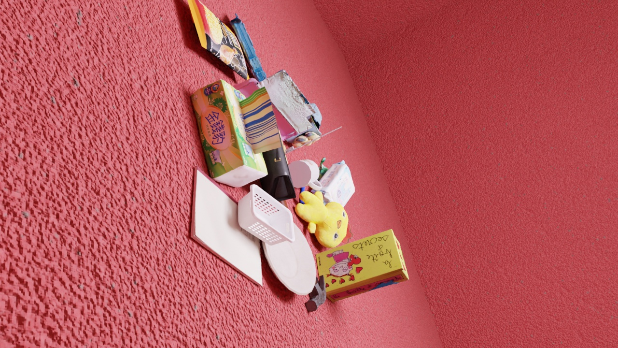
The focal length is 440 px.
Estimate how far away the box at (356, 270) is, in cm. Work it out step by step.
Edge pixels: (319, 275), (401, 250)
True span across the view: about 22.6 cm
Span in pixels = sqrt((401 - 319)^2 + (275 - 250)^2) = 86 px
Distance from the camera = focal length * true span / span in pixels = 440 * 22.6 / 86 = 115.6 cm
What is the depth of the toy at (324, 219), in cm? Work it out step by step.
Edge pixels: (300, 192), (344, 238)
True span across the view: about 17.6 cm
Span in pixels = sqrt((344 - 300)^2 + (238 - 192)^2) = 64 px
Distance from the camera = focal length * true span / span in pixels = 440 * 17.6 / 64 = 121.0 cm
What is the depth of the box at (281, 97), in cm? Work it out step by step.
Edge pixels: (234, 85), (320, 134)
True span across the view: about 24.6 cm
Span in pixels = sqrt((320 - 234)^2 + (134 - 85)^2) = 99 px
Distance from the camera = focal length * true span / span in pixels = 440 * 24.6 / 99 = 109.3 cm
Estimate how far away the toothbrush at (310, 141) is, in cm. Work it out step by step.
Edge pixels: (286, 152), (342, 127)
True span across the view: about 17.7 cm
Span in pixels = sqrt((342 - 286)^2 + (152 - 127)^2) = 61 px
Distance from the camera = focal length * true span / span in pixels = 440 * 17.7 / 61 = 127.7 cm
